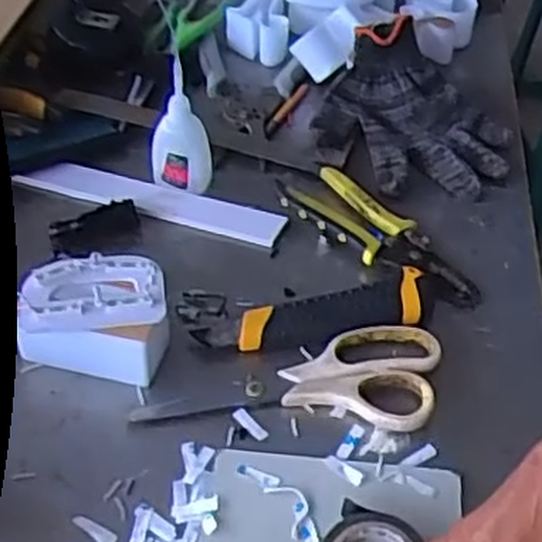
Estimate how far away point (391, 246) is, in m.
0.617
